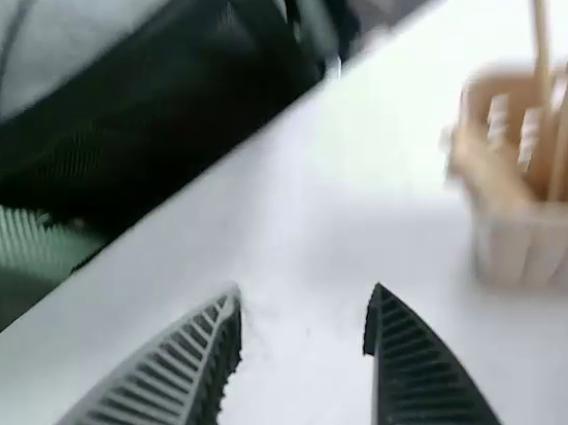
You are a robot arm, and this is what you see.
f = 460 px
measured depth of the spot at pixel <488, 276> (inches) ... 11.8
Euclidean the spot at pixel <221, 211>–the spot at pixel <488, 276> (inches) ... 9.3
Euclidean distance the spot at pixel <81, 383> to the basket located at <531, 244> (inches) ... 15.1
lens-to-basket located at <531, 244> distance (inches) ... 8.8
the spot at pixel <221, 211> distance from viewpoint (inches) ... 17.2
